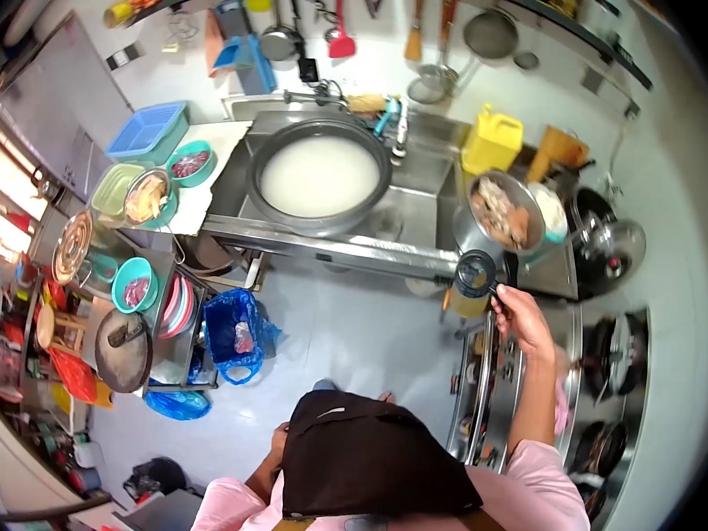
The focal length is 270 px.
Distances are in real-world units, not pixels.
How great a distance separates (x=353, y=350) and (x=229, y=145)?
129.7cm

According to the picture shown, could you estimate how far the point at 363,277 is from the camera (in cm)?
162.0

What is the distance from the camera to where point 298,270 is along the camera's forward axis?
62.30 inches

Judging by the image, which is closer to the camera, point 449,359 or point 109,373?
point 109,373

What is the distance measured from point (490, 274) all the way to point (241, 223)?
81.1 cm

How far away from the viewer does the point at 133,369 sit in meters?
0.72

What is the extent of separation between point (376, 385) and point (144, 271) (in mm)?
1338

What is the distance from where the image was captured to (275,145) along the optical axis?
2.636 ft

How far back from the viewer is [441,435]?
1.20m

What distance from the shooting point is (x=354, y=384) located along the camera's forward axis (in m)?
1.45

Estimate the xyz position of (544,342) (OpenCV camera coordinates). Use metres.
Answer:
(0.304, 0.120, 0.341)

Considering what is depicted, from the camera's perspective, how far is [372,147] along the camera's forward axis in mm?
831

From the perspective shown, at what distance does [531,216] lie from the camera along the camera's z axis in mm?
777

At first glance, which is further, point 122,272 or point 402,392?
point 402,392

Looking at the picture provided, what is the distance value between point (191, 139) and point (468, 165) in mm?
1373

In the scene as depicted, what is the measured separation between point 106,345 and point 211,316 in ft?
1.80

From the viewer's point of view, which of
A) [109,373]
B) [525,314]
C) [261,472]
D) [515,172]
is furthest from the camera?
[515,172]

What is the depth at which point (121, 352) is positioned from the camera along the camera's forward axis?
2.415 feet

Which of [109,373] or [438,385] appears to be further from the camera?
[438,385]

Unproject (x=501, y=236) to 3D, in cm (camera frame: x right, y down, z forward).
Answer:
(48.0, -9.5, 78.5)

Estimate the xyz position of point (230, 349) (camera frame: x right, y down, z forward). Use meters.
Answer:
(-0.657, 0.453, 1.300)

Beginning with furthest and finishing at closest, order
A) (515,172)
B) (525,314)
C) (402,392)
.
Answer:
(402,392) > (515,172) > (525,314)

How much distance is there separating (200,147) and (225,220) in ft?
1.25
